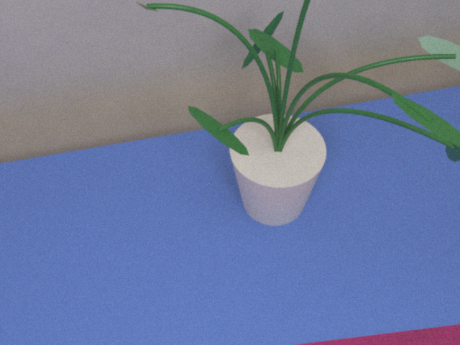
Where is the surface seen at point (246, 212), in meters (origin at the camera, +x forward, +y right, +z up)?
(0.651, 0.015, -0.038)

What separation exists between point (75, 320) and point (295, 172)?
22.8 cm

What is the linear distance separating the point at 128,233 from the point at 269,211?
13.5 cm

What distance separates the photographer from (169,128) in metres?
0.800

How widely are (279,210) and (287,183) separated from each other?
4.5 cm

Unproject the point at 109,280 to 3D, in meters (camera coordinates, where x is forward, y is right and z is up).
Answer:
(0.605, -0.107, -0.096)

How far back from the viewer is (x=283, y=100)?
54.6 centimetres

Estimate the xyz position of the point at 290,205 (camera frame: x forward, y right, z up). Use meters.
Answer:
(0.607, 0.054, -0.029)

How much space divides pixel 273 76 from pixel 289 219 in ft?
0.469

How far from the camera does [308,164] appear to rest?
0.588 m

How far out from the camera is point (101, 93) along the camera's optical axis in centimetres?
73.2

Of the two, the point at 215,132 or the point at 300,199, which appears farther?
the point at 300,199

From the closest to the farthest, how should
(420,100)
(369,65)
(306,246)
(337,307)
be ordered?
(369,65) < (337,307) < (306,246) < (420,100)

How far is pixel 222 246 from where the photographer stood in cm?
62.7

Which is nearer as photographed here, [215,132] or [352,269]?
[215,132]

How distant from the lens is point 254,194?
598 mm

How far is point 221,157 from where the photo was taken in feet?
2.274

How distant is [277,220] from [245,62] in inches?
5.92

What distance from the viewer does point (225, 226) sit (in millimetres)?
641

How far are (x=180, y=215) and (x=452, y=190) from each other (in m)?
0.268

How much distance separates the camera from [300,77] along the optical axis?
2.566ft

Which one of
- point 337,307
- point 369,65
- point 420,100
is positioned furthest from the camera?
point 420,100
